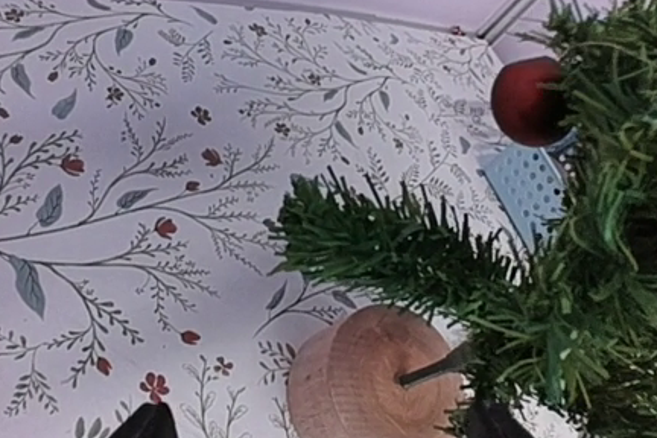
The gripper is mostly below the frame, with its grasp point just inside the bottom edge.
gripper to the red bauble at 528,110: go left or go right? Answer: Right
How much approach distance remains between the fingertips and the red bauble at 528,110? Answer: Approximately 16.8 cm
